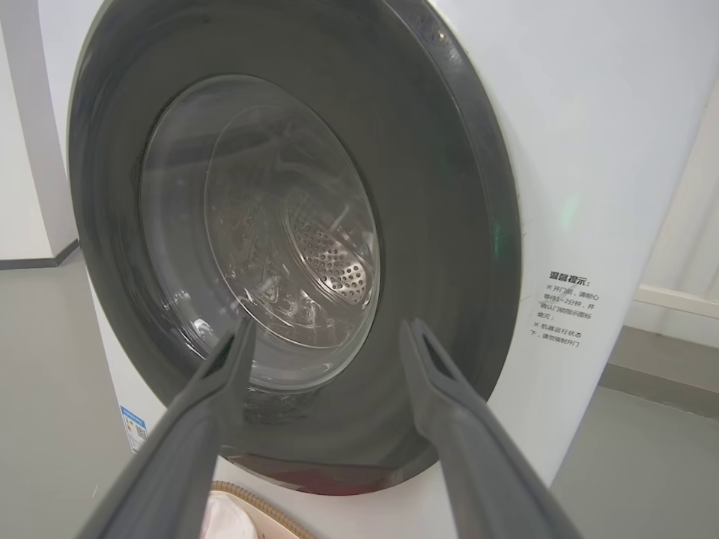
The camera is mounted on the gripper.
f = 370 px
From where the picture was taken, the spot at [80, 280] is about 1425 millimetres away.
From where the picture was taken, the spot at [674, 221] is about 1087 millimetres away.
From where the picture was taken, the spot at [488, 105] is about 204 millimetres away.
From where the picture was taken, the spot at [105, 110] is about 355 millimetres away.
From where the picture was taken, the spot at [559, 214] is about 240 millimetres away.
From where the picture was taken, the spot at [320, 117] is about 278 millimetres away.
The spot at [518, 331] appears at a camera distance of 269 millimetres.
